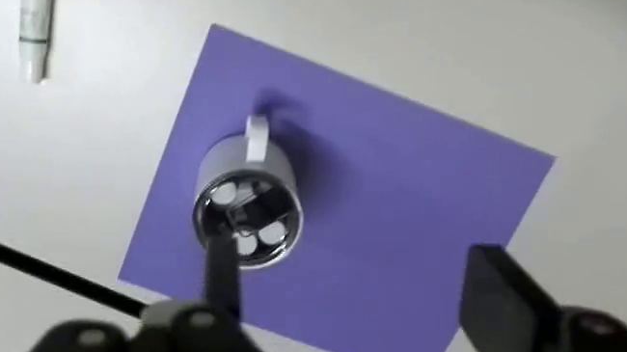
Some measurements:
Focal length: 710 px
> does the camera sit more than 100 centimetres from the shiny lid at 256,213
No
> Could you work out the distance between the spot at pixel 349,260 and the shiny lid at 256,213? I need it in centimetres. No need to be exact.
~15 centimetres
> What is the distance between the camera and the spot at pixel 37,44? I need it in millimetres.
It's 556 millimetres away.
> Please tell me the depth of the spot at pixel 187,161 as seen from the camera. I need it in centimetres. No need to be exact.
That's 62 centimetres.
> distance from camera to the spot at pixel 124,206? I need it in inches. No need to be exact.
About 25 inches from the camera.
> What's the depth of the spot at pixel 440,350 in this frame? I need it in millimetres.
It's about 716 millimetres away.
